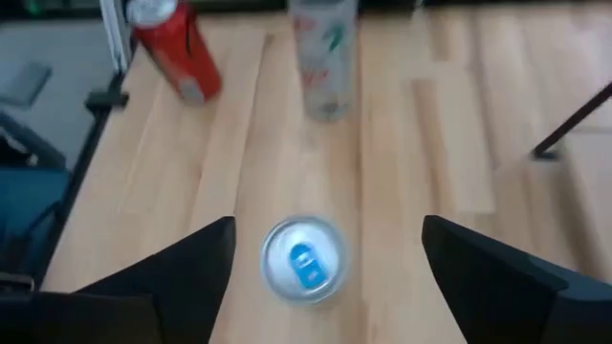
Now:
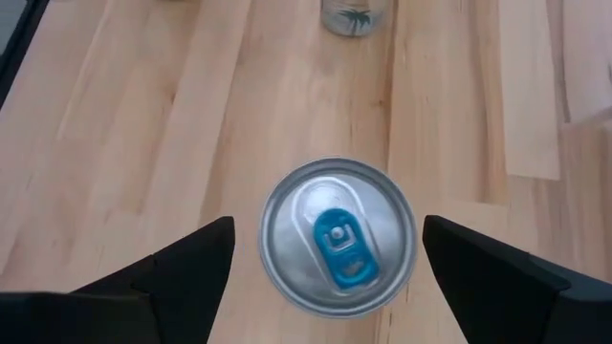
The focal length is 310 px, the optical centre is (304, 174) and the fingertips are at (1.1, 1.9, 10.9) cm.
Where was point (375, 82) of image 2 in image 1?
[348, 152]
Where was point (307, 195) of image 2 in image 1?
[286, 237]
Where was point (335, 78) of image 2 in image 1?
[318, 152]
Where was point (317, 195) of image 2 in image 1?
[293, 235]
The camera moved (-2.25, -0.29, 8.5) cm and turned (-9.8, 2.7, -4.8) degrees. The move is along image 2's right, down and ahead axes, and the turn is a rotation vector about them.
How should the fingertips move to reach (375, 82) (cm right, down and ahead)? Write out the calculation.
In image 1: (348, 152)
Lens distortion: small
Without the rotation = (348, 152) rotated by (9.8, -2.7, 4.8) degrees = (338, 101)
Shift in x = 338 - 375 = -37 px
Pixels from centre = 338 - 304 = 34 px
Depth = (focal length * move right - pixels from centre * move ahead) / shift = (310 * (-2.25) - 34 * 8.5) / (-37) = (-697.5 - 289) / (-37) = -986.5 / (-37) = 26.7 cm
Right of the camera = (x - centre x) * depth / focal length = (375 - 304) * 26.7 / 310 = 6.1 cm
Down from the camera = (y - centre y) * depth / focal length = (82 - 174) * 26.7 / 310 = -7.9 cm
From the fingertips = (right, down, depth) - fingertips = (6.1, -7.9, 26.7) - (1.1, 1.9, 10.9) = (5.0, -9.8, 15.8) cm
Is that point where the fingertips would close? no
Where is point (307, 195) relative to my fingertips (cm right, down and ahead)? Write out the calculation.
In image 1: (286, 237)
Lens distortion: small
Without the rotation = (286, 237) rotated by (9.8, -2.7, 4.8) degrees = (269, 181)
Shift in x = 269 - 307 = -38 px
Pixels from centre = 269 - 304 = -35 px
Depth = (focal length * move right - pixels from centre * move ahead) / shift = (310 * (-2.25) - (-35) * 8.5) / (-38) = (-697.5 - (-297.5)) / (-38) = -400 / (-38) = 10.5 cm
Right of the camera = (x - centre x) * depth / focal length = (307 - 304) * 10.5 / 310 = 0.1 cm
Down from the camera = (y - centre y) * depth / focal length = (195 - 174) * 10.5 / 310 = 0.7 cm
From the fingertips = (right, down, depth) - fingertips = (0.1, 0.7, 10.5) - (1.1, 1.9, 10.9) = (-1.0, -1.2, -0.4) cm
Is that point where the fingertips would close? maybe
